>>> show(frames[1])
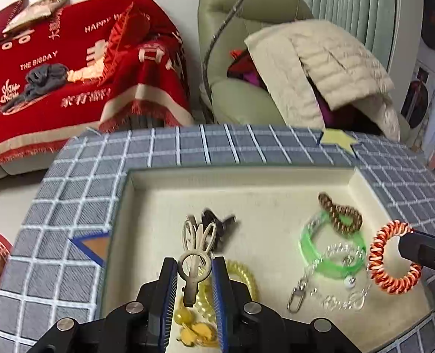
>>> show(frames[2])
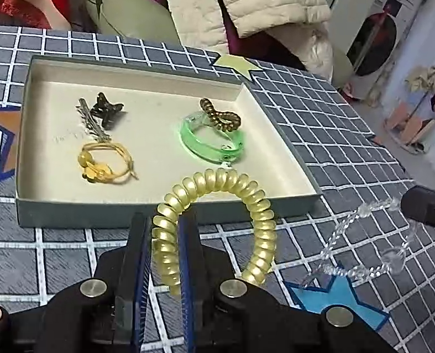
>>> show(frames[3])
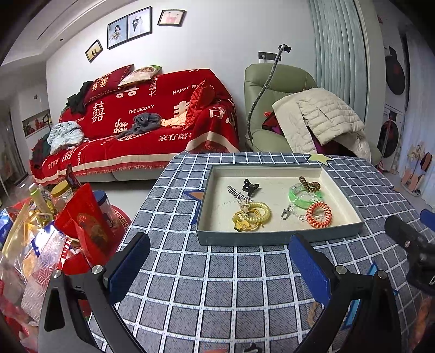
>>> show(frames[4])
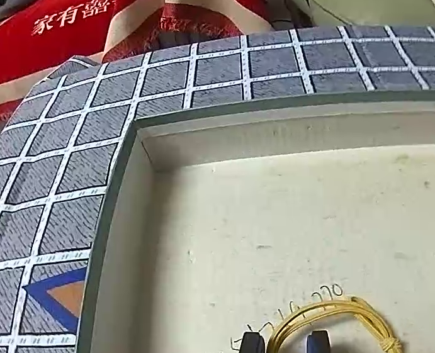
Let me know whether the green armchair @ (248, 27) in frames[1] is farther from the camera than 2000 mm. No
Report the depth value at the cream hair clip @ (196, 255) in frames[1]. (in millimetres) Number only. 126
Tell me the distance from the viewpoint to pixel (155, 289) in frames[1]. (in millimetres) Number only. 85
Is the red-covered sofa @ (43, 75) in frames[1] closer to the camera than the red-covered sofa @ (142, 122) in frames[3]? Yes
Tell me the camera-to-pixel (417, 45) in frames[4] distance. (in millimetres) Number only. 268
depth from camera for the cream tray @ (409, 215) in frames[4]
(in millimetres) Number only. 157
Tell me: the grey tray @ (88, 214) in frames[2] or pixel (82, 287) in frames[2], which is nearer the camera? pixel (82, 287) in frames[2]
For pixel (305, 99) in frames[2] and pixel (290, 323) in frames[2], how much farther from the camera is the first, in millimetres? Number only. 531
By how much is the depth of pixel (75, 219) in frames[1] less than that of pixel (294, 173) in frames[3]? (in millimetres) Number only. 181
